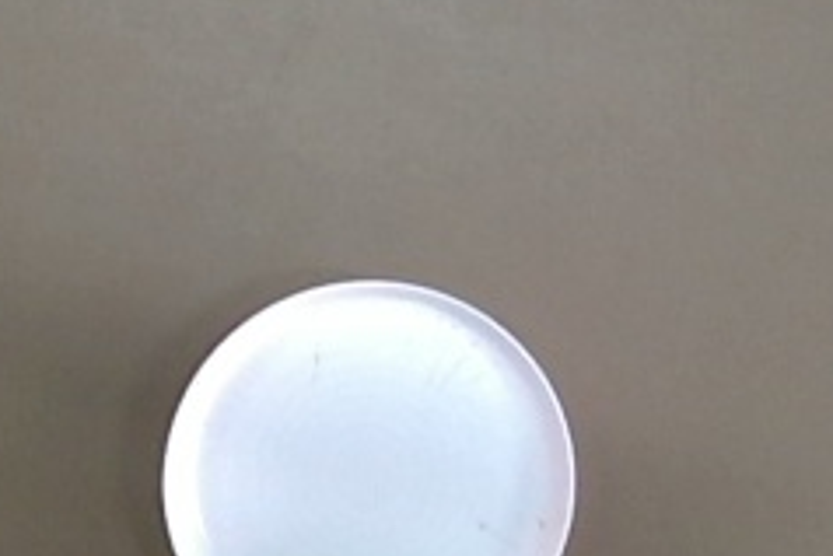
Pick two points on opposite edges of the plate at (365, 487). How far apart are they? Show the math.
Physical size ≈ 18.5 cm
Edge pixels: (166, 482), (572, 482)
Apparent size = 572 - 166 = 406 px
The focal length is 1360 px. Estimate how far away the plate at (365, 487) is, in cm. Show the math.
Depth = focal length * physical size / apparent size = 1360 * 18.5 / 406 = 62.0 cm
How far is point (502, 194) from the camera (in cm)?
62.6
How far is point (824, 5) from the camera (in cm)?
62.7
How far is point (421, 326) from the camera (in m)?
0.620
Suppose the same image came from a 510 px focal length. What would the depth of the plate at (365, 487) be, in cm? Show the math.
Depth = focal length * physical size / apparent size = 510 * 18.5 / 406 = 23.2 cm
